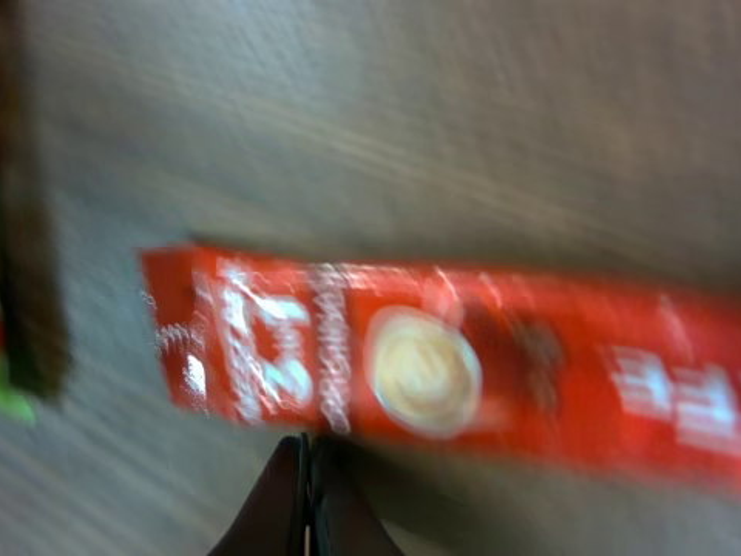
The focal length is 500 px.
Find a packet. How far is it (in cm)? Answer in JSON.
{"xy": [581, 372], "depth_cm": 6.4}
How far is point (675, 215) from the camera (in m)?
0.066
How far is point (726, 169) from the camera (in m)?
0.063
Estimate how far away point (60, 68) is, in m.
0.102
